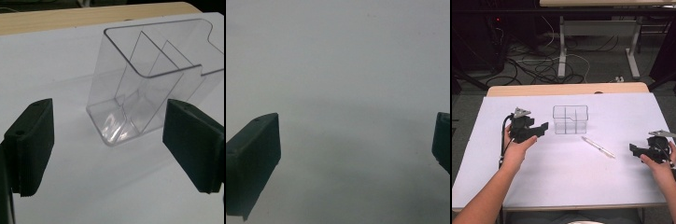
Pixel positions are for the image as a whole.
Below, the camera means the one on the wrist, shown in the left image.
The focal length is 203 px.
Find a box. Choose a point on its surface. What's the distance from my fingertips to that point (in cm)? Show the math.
Where the fingertips would meet: pixel (114, 115), depth ≈ 11.2 cm
Box: pixel (152, 88), depth ≈ 15.2 cm
Ahead = object depth - fingertip depth = 15.2 - 11.2 = 4.0 cm
Right of the fingertips ≈ 3.3 cm
Down from the fingertips ≈ -1.9 cm
Distance = √(ahead² + right² + down²) = √(4.0² + 3.3² + (-1.9)²) = 5.5 cm
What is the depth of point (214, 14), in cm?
49.0
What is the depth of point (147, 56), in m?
0.206
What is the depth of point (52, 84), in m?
0.256
